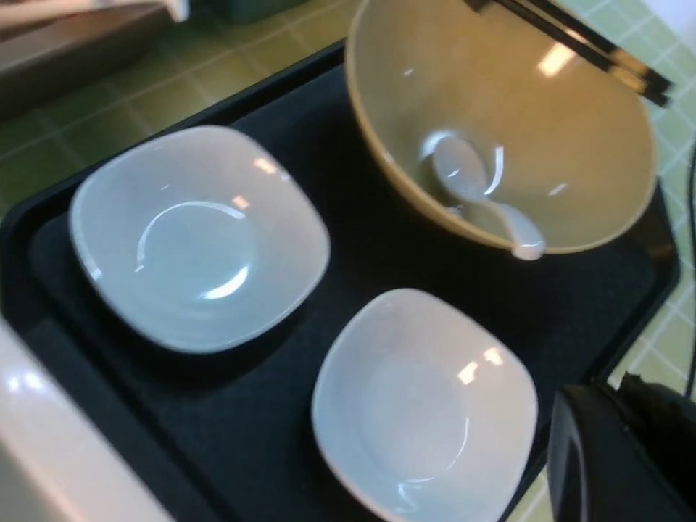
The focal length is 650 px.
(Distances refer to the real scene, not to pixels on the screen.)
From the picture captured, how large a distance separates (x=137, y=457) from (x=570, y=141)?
35.5 cm

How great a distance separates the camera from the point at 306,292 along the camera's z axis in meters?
0.375

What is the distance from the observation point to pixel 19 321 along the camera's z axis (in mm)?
322

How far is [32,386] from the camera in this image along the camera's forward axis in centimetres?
20.0

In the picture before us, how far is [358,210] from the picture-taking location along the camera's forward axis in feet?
1.446

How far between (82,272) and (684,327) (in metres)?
0.422

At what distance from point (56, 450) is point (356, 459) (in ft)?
0.612

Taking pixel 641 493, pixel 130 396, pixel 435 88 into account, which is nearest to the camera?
pixel 641 493

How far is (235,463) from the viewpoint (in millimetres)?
343

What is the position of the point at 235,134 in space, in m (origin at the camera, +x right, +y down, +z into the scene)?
(-0.067, -0.076, 0.398)

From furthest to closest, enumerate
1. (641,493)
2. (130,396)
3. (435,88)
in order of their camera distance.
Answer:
(435,88) → (130,396) → (641,493)

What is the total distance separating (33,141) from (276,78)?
0.160m

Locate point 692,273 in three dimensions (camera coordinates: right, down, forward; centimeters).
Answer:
(27.7, 1.0, 52.0)

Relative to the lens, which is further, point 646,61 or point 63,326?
point 646,61

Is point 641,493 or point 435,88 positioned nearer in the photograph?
point 641,493

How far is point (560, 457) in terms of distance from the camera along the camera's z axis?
111mm

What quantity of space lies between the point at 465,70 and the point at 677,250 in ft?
0.712

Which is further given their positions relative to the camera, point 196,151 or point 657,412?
point 196,151

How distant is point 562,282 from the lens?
46.9cm

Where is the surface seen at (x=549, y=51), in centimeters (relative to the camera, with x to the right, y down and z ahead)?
(14.8, -15.3, 48.0)

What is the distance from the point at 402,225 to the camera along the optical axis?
0.446 m

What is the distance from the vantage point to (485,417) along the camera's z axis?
0.385 metres

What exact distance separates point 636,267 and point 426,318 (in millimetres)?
205
